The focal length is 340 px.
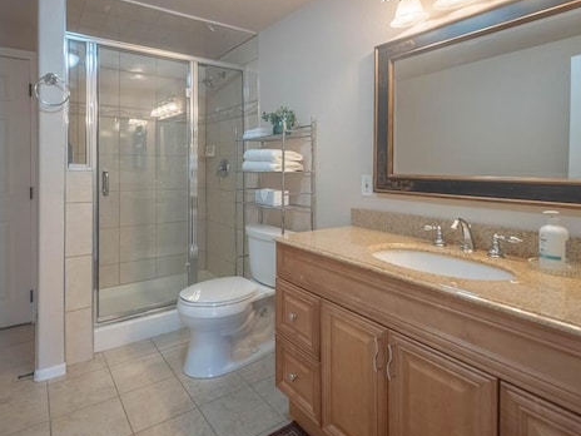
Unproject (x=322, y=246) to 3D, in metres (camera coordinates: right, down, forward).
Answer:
(0.12, 0.11, 1.42)

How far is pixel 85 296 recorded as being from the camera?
2.01m

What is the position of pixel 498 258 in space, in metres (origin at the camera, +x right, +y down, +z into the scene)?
(0.74, 0.14, 1.30)

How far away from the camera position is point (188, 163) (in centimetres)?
264

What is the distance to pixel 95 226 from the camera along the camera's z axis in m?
2.10

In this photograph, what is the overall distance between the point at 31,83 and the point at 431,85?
2.70m

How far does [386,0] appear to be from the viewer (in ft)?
5.43

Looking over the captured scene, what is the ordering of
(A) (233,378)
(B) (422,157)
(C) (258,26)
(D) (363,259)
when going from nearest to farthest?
(D) (363,259) < (B) (422,157) < (A) (233,378) < (C) (258,26)

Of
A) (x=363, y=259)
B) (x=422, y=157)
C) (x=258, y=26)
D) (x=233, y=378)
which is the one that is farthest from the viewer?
(x=258, y=26)

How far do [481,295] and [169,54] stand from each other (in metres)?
2.42

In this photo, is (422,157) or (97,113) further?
(97,113)

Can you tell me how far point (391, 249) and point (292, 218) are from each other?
0.96 m

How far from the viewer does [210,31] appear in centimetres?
248

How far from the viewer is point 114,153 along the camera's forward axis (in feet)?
7.92

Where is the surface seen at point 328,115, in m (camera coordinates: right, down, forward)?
(0.22, -0.61, 2.03)

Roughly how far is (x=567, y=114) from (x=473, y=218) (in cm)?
47

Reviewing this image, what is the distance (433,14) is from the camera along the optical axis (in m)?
1.52

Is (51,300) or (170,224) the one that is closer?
(51,300)

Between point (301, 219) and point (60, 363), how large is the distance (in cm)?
168

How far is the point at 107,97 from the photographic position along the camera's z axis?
2297 mm

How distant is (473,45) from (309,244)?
1.04 metres

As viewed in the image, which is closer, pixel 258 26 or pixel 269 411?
pixel 269 411

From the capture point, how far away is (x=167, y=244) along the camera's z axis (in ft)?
9.31
